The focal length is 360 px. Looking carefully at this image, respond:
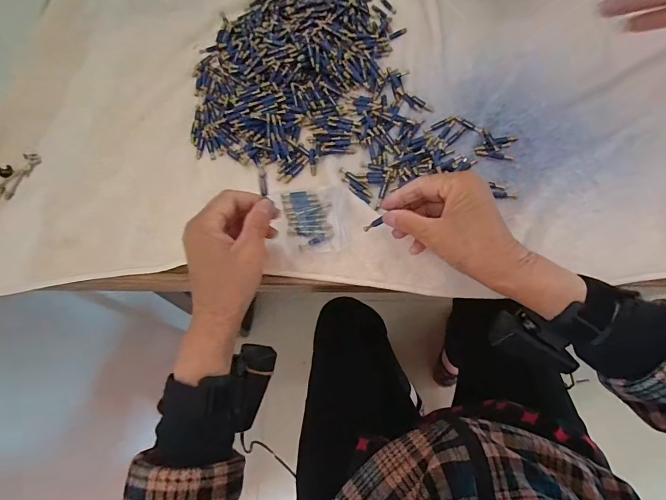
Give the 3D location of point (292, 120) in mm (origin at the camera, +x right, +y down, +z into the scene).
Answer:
(-47, -153, 435)

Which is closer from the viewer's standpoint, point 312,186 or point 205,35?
point 312,186

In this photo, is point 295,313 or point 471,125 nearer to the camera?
point 471,125

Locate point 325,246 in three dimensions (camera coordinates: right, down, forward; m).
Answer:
(-0.007, -0.004, 0.371)

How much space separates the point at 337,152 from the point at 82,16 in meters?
0.451

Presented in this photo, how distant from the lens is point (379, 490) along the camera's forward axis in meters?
0.353

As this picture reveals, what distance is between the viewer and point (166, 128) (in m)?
0.450

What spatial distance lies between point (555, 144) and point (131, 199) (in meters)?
0.479

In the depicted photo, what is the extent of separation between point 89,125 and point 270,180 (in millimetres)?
242

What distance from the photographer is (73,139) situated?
0.454 m

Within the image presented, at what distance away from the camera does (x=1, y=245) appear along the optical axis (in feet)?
1.328

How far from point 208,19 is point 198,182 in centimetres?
26.8

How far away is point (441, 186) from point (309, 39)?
0.975ft

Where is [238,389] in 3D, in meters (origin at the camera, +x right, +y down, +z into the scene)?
(-0.079, 0.118, 0.310)

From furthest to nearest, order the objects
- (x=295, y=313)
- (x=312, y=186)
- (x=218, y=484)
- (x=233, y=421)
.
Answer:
(x=295, y=313)
(x=312, y=186)
(x=233, y=421)
(x=218, y=484)

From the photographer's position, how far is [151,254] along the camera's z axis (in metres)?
0.385

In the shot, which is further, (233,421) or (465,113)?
(465,113)

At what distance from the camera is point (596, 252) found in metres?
0.350

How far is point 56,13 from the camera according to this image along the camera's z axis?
552mm

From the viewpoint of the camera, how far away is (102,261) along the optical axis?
389 millimetres

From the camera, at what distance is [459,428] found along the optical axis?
1.205 feet

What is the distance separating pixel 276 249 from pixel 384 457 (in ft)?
0.826

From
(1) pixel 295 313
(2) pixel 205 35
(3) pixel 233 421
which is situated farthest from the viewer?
(1) pixel 295 313
